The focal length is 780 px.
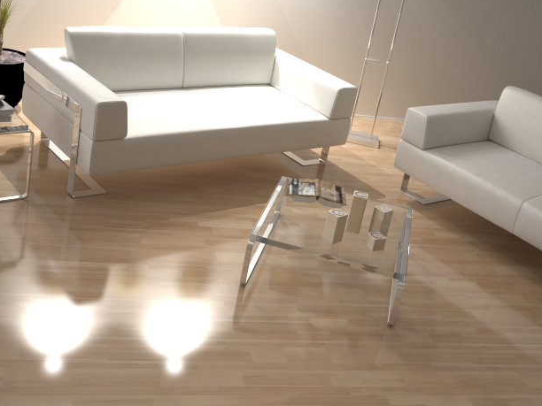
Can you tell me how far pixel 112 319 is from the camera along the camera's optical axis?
313 centimetres

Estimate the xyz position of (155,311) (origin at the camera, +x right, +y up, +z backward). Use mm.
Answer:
(-474, -442, -3235)

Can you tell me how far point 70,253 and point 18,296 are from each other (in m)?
0.41

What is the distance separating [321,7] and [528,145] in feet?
6.21

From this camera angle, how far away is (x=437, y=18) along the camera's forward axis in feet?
19.3

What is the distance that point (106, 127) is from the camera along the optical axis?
375 centimetres

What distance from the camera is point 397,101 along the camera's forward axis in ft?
20.2

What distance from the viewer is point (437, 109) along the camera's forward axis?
181 inches

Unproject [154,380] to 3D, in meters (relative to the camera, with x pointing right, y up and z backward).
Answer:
(-0.42, -0.63, -2.85)

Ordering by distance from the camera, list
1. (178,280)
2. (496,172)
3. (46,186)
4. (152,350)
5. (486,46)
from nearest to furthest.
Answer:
(152,350) < (178,280) < (46,186) < (496,172) < (486,46)

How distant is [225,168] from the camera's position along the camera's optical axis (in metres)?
4.69

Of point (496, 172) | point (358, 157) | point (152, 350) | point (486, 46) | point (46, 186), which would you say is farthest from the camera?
point (486, 46)

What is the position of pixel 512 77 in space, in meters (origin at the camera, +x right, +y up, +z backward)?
(1.97, 1.03, -6.27)

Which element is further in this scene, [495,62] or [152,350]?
[495,62]

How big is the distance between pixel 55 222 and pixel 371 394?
67.2 inches

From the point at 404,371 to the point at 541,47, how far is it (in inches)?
156

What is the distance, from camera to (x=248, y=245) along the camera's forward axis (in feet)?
11.3

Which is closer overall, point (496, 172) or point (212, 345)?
point (212, 345)

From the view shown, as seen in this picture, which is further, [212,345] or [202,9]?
[202,9]

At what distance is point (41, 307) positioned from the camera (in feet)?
10.2

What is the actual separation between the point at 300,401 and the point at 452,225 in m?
2.00

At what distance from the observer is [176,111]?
14.0ft

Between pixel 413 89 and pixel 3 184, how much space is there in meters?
3.39
